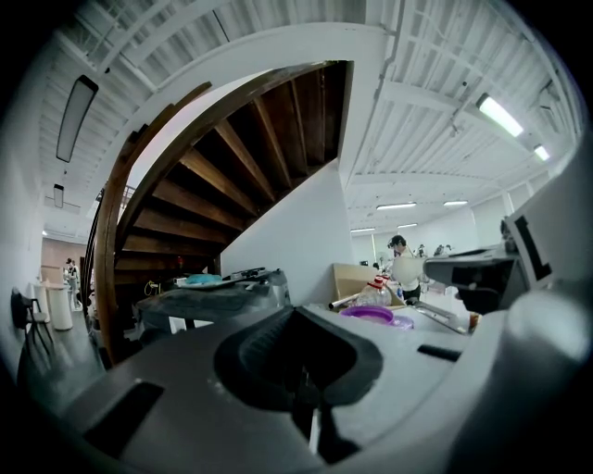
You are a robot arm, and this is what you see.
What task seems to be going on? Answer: Unclear; perhaps handling items on a cluttered table
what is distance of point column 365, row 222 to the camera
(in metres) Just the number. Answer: 4.55
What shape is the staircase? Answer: The staircase curves upward in an arc.
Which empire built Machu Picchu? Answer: The Inca Empire
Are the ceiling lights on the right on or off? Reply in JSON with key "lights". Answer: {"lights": "on"}
